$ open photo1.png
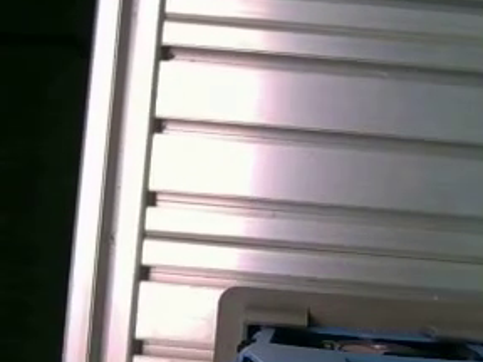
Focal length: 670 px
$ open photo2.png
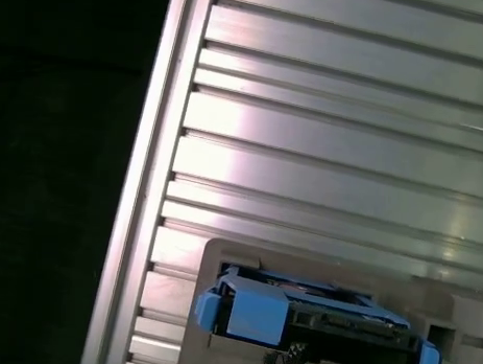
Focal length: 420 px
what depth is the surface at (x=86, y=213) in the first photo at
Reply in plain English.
I'd say 367 mm.
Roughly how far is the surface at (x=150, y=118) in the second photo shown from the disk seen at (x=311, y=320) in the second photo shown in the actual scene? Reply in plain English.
I'd say 237 mm.
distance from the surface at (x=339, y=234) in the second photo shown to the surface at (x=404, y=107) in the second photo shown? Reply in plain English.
Approximately 125 mm.
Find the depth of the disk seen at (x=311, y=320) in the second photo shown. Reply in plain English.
It's 198 mm away.
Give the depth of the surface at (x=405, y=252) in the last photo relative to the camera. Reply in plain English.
I'd say 350 mm.
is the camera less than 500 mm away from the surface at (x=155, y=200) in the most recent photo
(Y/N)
Y
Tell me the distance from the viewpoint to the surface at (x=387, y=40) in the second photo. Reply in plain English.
367 mm.
